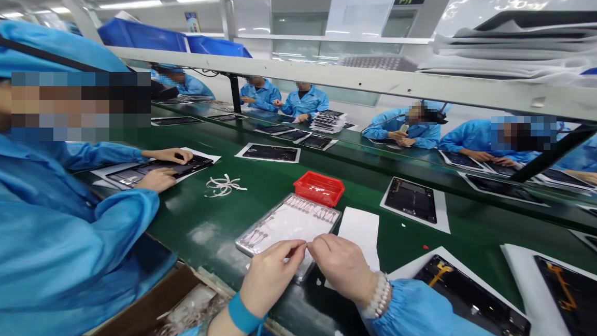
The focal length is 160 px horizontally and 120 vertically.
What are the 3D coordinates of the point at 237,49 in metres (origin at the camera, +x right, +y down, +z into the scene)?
(-0.211, -0.549, 0.550)

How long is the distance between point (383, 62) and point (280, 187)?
0.53m

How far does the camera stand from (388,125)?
3.784ft

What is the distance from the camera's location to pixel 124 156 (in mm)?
608

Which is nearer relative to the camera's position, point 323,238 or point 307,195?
point 323,238

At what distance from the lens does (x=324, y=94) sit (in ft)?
4.81

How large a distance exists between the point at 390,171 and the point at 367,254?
22.22 inches

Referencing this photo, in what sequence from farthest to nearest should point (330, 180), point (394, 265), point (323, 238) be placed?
point (330, 180) → point (394, 265) → point (323, 238)

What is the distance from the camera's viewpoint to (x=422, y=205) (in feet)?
1.77

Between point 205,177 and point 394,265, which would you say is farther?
point 205,177

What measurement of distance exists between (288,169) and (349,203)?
312 millimetres

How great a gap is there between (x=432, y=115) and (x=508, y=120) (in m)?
0.74

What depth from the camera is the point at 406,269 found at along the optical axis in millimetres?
335

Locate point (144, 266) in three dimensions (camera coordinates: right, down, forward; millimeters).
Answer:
(-463, 394, 563)

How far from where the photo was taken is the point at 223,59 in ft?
1.53

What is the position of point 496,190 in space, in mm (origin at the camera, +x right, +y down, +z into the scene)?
(943, 143, 677)

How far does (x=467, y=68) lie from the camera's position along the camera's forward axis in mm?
229

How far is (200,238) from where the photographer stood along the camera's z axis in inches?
15.51

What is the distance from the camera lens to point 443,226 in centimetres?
45.6

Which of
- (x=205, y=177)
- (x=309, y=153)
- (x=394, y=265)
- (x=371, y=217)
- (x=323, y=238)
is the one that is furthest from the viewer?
(x=309, y=153)

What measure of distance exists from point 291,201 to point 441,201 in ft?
1.84

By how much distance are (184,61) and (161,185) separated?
0.55 m

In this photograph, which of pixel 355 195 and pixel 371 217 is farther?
pixel 355 195
